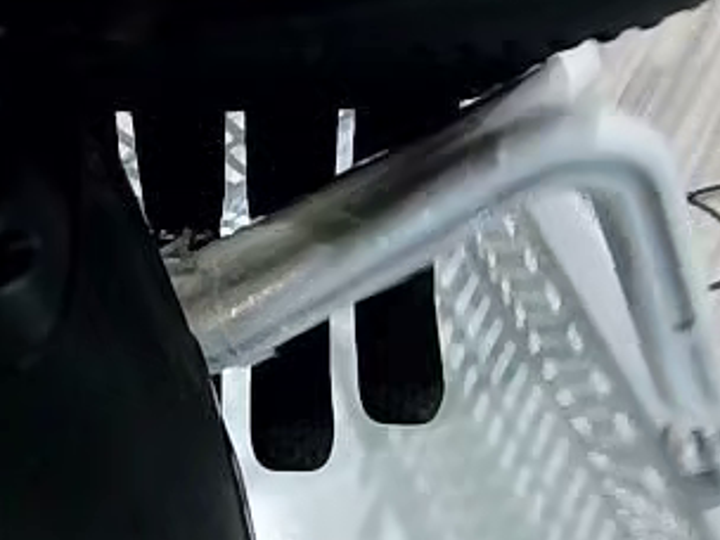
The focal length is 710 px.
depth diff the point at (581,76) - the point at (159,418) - 35 millimetres.
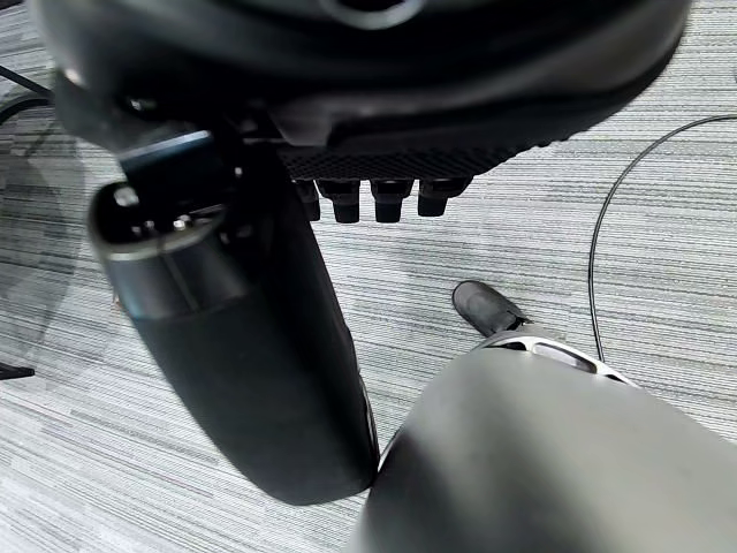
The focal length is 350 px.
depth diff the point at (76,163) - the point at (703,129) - 421 millimetres.
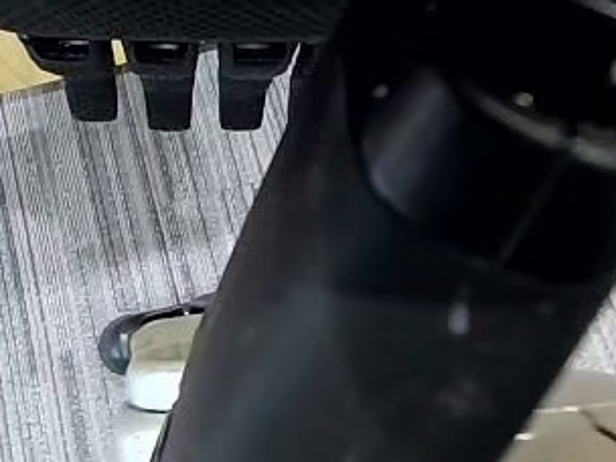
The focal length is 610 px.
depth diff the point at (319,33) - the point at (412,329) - 28 millimetres.
